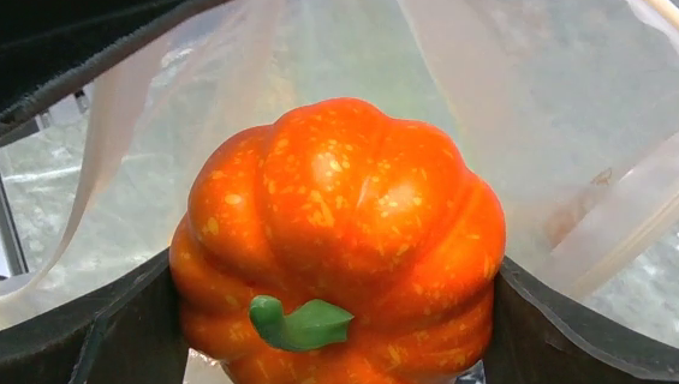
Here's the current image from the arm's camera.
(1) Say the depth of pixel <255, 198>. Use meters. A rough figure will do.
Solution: 0.11
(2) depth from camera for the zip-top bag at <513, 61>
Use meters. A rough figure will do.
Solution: 0.43
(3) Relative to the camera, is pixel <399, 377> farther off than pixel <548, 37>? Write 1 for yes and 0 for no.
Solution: 0
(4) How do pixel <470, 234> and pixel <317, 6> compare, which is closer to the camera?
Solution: pixel <470, 234>
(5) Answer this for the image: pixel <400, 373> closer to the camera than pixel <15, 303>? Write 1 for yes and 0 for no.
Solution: 1
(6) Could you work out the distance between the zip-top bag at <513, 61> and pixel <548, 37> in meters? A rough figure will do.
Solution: 0.04
